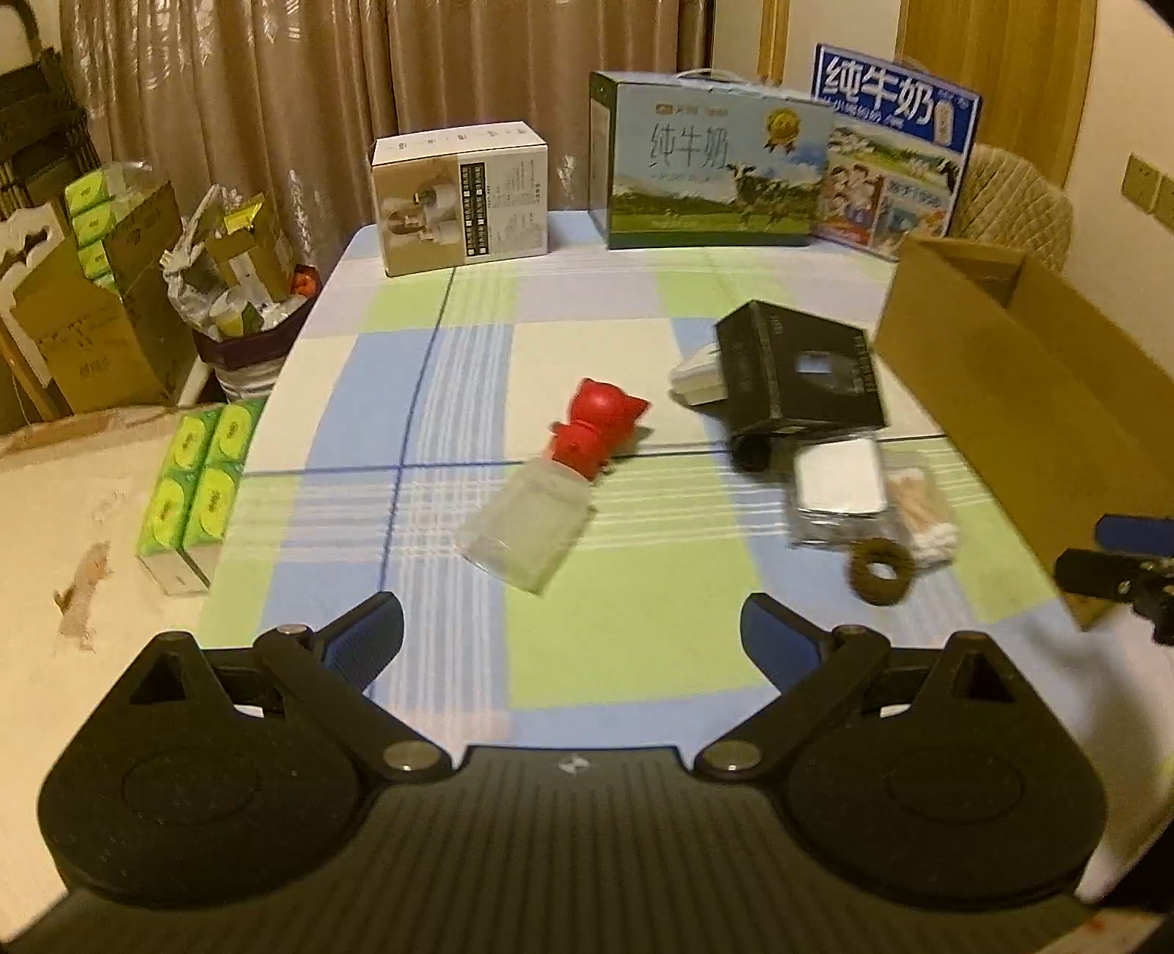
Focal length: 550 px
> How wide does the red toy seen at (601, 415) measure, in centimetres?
4.1
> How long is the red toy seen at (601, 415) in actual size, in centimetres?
6.1
